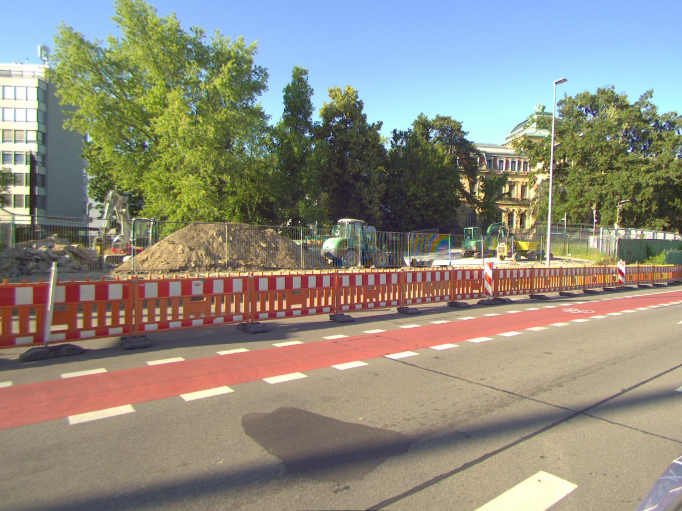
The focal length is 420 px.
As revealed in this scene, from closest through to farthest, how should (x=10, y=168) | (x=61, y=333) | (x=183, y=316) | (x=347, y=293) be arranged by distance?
(x=61, y=333) → (x=183, y=316) → (x=347, y=293) → (x=10, y=168)

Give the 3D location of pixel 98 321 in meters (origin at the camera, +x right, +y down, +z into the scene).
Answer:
(-4.79, 1.26, 8.45)

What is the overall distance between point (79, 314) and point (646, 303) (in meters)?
15.5

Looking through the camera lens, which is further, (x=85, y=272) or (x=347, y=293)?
(x=85, y=272)

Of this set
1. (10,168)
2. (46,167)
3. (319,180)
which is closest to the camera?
(319,180)

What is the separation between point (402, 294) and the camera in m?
13.7

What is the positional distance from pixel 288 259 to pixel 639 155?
52.0 meters

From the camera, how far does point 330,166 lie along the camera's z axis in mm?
43730

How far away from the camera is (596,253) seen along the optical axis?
35.9 metres

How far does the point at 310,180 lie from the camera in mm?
39713

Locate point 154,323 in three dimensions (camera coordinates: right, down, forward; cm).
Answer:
(-325, 115, 746)

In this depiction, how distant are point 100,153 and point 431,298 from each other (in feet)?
117

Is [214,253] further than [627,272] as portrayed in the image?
No

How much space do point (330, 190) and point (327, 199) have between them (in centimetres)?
120

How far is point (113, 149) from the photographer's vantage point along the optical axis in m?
43.7

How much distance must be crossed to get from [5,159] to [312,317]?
77.5 metres

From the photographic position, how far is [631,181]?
1940 inches

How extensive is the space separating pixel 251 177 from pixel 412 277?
190ft

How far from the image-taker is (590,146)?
56259mm

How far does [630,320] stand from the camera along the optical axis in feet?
31.4

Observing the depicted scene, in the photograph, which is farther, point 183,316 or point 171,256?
point 171,256

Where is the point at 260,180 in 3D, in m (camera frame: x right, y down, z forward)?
(-11.27, -10.09, 59.05)

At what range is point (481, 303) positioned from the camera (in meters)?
12.7
